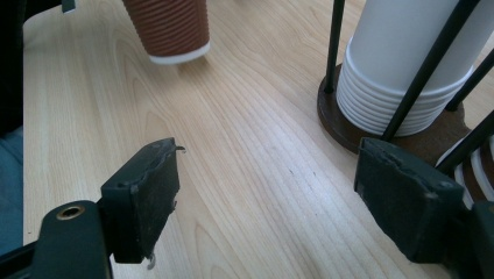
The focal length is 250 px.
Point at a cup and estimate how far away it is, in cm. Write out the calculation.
Position in the image: (169, 20)
Edge pixels: (136, 31), (207, 31)
Size in the image = 207 − 136 = 71 px
True size ≈ 6.1 cm
Depth = focal length × true size / size in the image = 250 × 6.1 / 71 = 21.5 cm
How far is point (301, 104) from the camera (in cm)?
22.9
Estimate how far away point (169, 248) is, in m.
0.177
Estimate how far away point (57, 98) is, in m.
0.284
